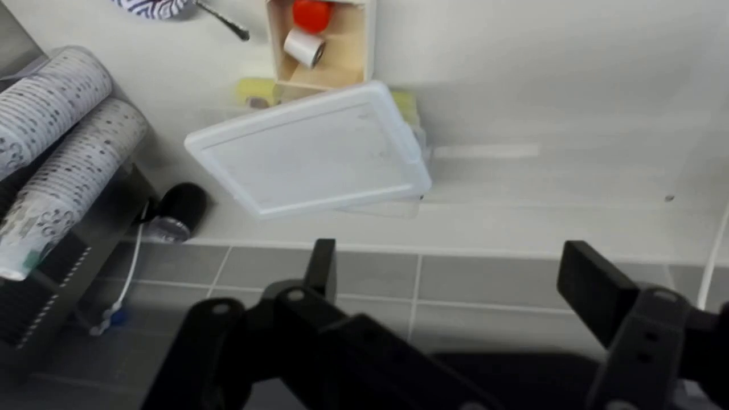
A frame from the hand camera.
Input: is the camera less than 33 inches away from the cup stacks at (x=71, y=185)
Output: Yes
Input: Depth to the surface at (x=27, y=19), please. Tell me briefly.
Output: Maybe 18.3 inches.
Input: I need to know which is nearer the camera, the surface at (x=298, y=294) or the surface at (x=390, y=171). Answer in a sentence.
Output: That's the surface at (x=298, y=294).
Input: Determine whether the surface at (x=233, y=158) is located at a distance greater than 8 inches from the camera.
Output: Yes
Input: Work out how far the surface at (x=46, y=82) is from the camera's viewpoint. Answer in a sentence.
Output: I'd estimate 17.1 inches.
